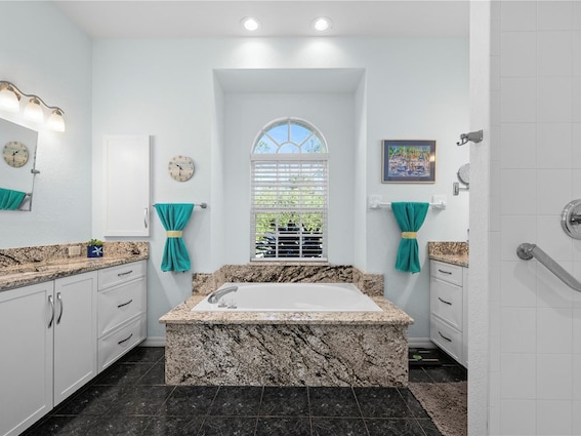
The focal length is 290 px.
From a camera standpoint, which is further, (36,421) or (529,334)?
(36,421)

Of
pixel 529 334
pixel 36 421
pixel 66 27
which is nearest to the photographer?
pixel 529 334

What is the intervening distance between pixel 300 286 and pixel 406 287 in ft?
3.36

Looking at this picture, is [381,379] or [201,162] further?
[201,162]

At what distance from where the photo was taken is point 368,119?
9.09 ft

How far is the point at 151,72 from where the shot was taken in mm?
2815

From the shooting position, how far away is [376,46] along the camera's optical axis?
2.75m

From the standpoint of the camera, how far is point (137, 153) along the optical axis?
2813mm

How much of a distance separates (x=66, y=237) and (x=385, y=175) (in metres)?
2.96

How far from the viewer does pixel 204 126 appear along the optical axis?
2.81 metres

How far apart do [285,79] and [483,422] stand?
296 centimetres

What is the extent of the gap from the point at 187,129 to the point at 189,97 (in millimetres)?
308

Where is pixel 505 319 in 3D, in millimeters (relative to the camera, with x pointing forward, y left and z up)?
(1153, -860, -405)

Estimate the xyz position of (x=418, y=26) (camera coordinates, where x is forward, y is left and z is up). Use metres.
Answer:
(2.63, -1.17, 1.74)

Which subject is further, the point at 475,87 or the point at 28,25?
the point at 28,25

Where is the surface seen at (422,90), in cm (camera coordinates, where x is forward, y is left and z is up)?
(278, -127, 122)

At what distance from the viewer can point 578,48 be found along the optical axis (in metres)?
1.15

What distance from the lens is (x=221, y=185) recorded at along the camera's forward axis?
124 inches

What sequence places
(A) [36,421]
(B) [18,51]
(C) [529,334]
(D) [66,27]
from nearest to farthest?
(C) [529,334] < (A) [36,421] < (B) [18,51] < (D) [66,27]

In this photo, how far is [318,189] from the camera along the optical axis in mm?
3280

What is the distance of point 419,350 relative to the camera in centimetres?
268

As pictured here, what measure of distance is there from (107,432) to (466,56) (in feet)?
13.3

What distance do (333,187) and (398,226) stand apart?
0.83m
